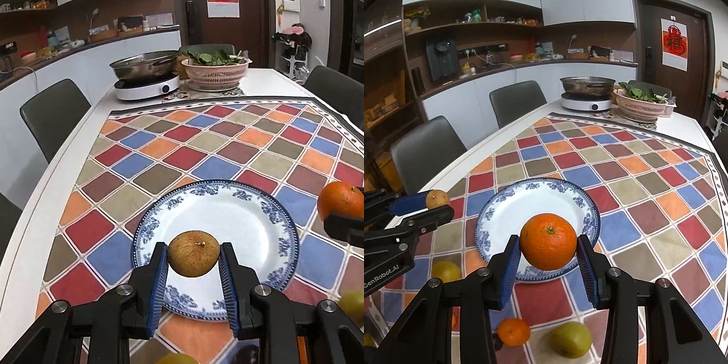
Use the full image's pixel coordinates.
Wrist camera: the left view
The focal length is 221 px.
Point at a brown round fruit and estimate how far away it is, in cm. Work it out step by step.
Position in the image: (194, 254)
Edges: (167, 254), (219, 254)
Span in the image = 219 - 167 = 52 px
Real span ~ 2.5 cm
Depth = focal length * real span / span in the image = 221 * 2.5 / 52 = 10.6 cm
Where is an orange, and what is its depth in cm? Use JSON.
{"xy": [341, 200], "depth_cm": 12.7}
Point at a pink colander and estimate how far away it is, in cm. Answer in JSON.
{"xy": [215, 72], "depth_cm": 64.2}
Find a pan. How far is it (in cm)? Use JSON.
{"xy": [143, 67], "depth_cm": 63.7}
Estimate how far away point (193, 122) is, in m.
0.556
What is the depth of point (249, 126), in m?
0.523
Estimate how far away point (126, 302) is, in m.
0.072
